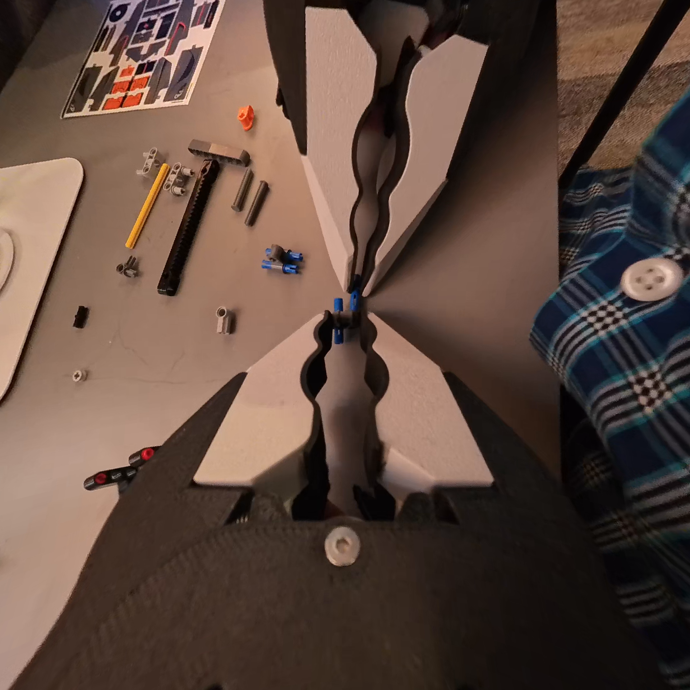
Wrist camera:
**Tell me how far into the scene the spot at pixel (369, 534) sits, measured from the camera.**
2.0 inches.

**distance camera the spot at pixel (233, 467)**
2.6 inches.

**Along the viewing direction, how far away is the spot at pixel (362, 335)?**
5.0 inches.

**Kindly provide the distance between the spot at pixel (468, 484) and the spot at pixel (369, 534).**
1.0 inches.

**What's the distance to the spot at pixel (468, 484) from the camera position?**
2.5 inches.

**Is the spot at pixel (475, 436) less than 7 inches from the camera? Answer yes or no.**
Yes.

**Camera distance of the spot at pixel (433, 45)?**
4.4 inches.

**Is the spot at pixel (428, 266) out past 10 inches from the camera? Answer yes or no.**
No.

